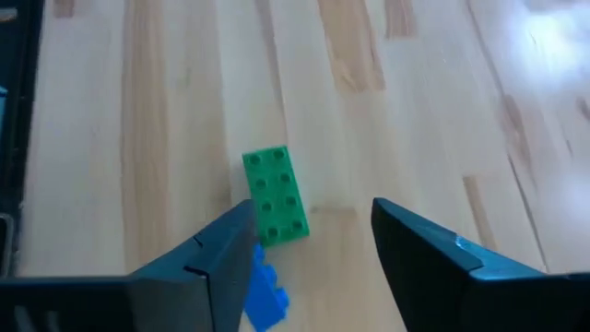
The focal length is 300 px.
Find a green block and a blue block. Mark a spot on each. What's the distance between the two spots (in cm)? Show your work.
Green block: at (283, 227), depth ~ 18.7 cm
Blue block: at (267, 300), depth ~ 16.6 cm
Difference in the image plane ~ 3.7 cm
Depth difference = 18.7 - 16.6 = 2.1 cm
Total distance = sqrt(difference in the image plane**2 + depth difference**2) = sqrt(3.7**2 + 2.1**2) = 4.3 cm
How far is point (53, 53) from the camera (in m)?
0.230
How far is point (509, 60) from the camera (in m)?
0.260
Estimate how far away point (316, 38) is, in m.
0.252
